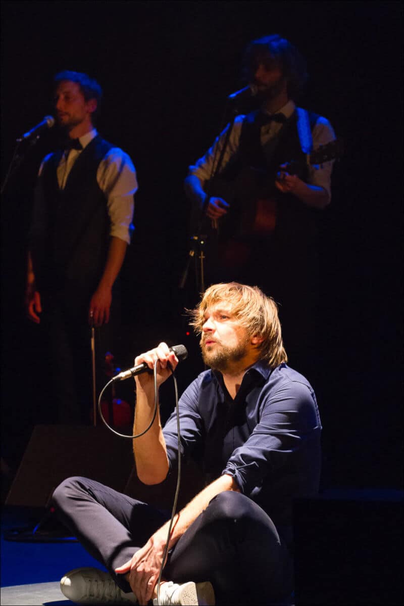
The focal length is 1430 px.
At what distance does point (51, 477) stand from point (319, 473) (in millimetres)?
2673

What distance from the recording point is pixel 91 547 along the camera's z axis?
4.81 m

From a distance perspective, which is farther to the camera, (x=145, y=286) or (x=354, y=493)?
(x=145, y=286)

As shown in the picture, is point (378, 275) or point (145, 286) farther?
point (145, 286)

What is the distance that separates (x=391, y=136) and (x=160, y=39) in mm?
2548

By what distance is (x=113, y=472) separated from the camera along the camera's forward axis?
7.43 metres

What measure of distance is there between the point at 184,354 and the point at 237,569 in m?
0.78

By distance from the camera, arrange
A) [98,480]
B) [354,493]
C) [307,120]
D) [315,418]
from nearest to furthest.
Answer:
[354,493]
[315,418]
[98,480]
[307,120]

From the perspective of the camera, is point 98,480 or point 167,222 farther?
point 167,222

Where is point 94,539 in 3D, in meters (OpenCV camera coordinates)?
(-0.36, 0.79, 4.79)

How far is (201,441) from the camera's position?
18.4 feet

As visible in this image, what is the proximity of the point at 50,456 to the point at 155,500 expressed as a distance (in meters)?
0.84

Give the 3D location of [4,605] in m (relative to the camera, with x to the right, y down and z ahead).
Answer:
(-0.75, 1.15, 5.45)

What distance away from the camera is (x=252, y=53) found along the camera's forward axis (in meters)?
9.74

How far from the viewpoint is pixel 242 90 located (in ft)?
31.4

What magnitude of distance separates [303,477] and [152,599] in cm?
83

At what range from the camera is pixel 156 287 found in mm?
10070

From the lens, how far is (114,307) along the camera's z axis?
10258 millimetres

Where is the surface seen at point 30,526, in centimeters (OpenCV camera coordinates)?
(-109, 142, 909)

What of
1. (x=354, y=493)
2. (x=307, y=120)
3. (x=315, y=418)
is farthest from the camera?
(x=307, y=120)

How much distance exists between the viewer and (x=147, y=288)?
10.1m

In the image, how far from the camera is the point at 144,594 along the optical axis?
445cm

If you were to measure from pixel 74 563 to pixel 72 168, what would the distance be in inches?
168
